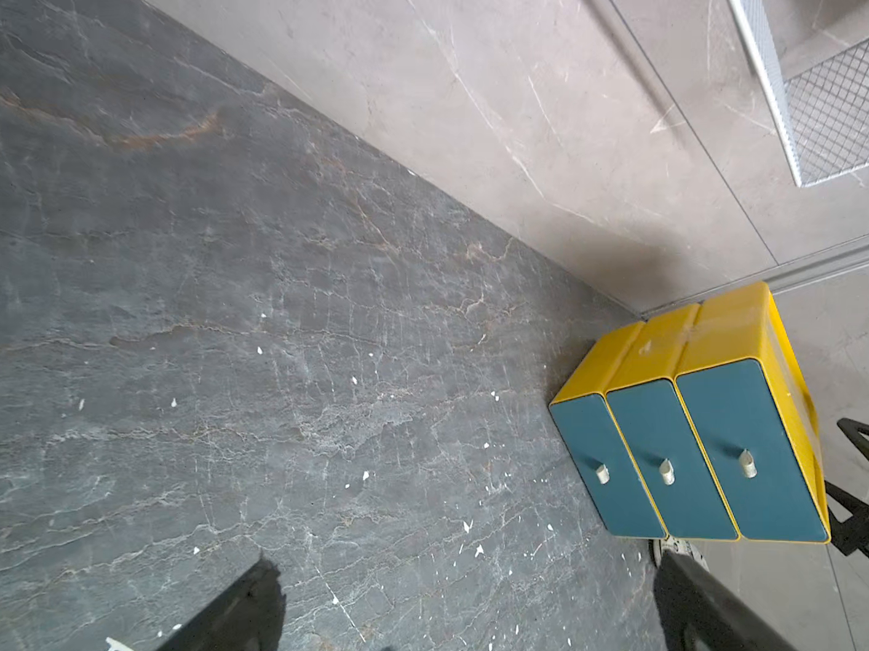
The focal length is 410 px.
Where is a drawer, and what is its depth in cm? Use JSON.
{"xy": [648, 410], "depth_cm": 42.7}
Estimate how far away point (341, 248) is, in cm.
35.0
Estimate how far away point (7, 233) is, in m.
0.21
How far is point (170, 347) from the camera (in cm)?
24.5
